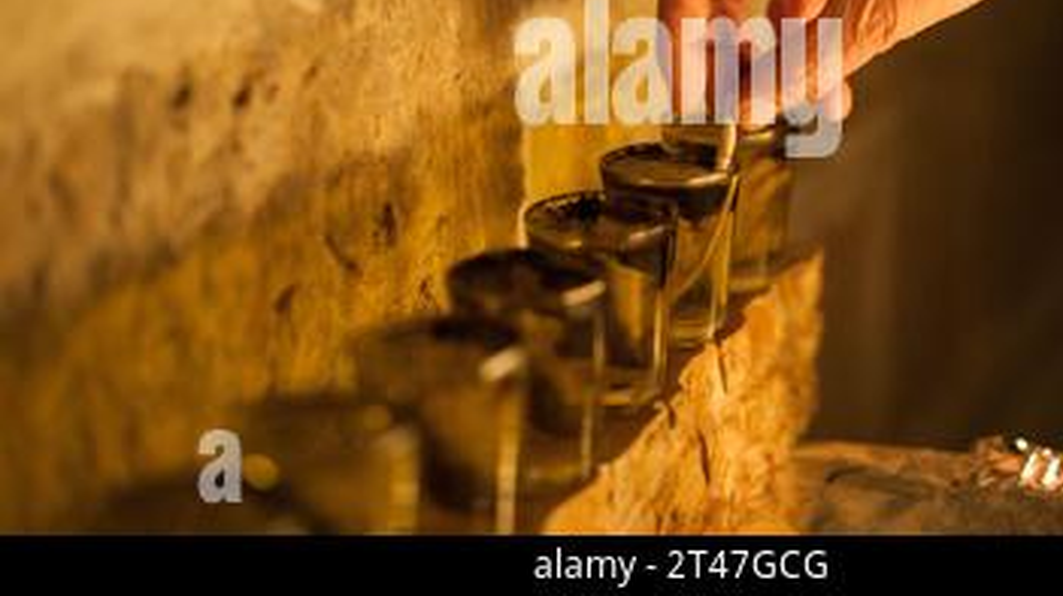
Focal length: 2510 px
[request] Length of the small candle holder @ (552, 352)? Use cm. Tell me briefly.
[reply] In real life, the small candle holder @ (552, 352) is about 6.6 cm long.
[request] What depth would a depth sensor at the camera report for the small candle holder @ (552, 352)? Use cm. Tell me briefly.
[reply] The small candle holder @ (552, 352) appears at a camera distance of 68.8 cm.
